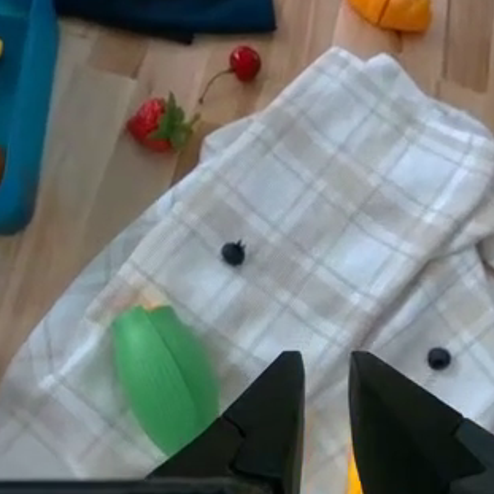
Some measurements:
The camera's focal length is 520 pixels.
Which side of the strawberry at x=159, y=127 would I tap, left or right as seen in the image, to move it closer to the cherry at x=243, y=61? Left
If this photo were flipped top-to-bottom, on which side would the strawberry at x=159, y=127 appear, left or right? Left
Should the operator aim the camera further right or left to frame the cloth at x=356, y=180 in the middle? Right
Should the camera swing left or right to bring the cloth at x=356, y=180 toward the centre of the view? Right
